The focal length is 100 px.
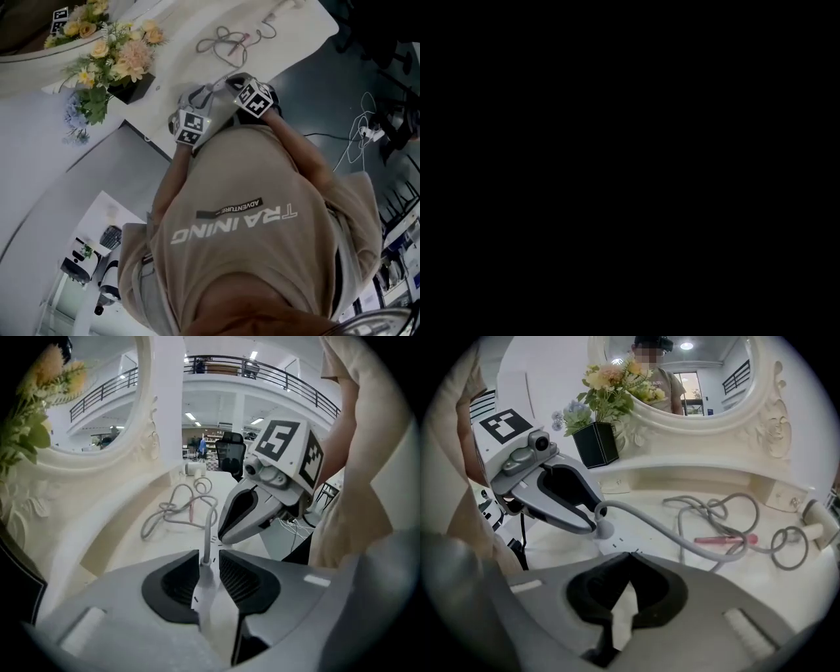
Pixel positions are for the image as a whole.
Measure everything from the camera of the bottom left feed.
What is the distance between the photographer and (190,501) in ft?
0.98

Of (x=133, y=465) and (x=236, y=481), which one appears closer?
(x=133, y=465)

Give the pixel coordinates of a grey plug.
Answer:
(206,573)

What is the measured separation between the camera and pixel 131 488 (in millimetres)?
203

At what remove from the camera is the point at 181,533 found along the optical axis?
0.21 m

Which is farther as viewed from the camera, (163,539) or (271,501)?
(163,539)

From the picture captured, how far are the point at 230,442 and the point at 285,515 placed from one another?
158.1 cm

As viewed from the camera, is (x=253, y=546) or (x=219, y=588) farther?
(x=253, y=546)

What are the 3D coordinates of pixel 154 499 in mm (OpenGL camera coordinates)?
(-199, 9, -327)

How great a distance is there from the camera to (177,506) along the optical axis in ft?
0.96

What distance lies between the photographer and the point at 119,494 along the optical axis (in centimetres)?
17.8

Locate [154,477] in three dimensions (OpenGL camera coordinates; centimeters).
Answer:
(-16.3, 7.2, -26.8)

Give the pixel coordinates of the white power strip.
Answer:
(211, 608)

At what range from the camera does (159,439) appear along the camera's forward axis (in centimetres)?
42.7

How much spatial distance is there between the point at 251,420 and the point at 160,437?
4893 mm

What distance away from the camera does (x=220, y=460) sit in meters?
1.51

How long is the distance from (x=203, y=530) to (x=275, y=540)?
137.3 centimetres

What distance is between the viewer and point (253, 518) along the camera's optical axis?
125 millimetres

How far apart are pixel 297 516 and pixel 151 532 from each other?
28.2cm
